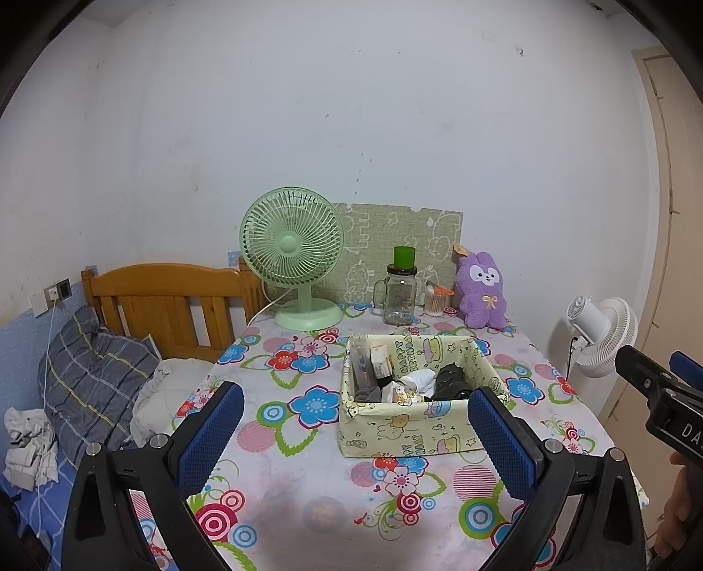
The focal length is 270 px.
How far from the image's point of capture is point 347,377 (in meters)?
0.31

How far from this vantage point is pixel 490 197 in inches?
25.85

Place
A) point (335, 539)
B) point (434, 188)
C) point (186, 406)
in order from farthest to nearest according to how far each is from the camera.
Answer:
point (434, 188) → point (186, 406) → point (335, 539)

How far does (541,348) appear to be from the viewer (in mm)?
829

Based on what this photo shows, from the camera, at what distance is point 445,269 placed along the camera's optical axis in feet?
2.44

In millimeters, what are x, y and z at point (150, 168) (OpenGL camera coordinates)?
(-687, 469, -629)

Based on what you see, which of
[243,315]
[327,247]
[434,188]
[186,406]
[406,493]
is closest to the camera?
[406,493]

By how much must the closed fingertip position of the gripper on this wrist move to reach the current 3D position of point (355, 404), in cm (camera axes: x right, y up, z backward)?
(0.2, -6.2, -12.9)

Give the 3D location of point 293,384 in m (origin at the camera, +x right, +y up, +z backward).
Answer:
(-0.103, -0.130, -0.437)

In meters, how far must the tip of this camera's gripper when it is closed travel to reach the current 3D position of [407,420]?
0.17

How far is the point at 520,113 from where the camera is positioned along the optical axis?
1.777 feet

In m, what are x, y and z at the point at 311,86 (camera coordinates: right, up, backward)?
(-0.118, 0.606, -0.553)

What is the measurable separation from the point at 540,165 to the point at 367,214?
578mm

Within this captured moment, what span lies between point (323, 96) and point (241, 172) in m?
0.32

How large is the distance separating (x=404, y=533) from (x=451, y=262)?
26.93 inches

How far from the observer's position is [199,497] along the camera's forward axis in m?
0.21

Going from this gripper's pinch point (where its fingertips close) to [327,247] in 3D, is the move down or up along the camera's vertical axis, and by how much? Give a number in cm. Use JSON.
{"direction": "up", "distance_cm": 15.3}

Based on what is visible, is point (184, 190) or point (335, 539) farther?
point (184, 190)

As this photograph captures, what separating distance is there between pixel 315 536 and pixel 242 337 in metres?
0.46

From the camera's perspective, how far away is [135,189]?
652 mm

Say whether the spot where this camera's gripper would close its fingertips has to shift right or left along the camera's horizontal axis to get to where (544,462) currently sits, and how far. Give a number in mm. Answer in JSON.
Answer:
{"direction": "right", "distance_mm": 57}

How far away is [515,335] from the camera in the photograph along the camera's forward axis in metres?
0.61

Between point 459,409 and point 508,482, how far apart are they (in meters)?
0.21

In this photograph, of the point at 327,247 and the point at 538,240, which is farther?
the point at 538,240

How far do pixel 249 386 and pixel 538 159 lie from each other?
960mm

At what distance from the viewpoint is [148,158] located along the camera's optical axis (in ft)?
2.02

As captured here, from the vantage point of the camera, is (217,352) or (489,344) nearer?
(489,344)
